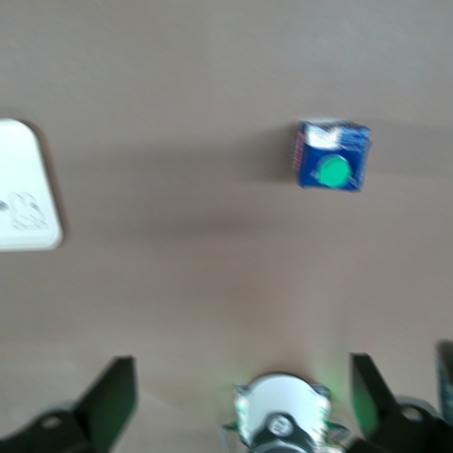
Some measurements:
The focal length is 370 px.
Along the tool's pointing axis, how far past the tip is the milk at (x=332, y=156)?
About 224 millimeters.
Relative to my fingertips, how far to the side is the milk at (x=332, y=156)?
Right: 80 millimeters.
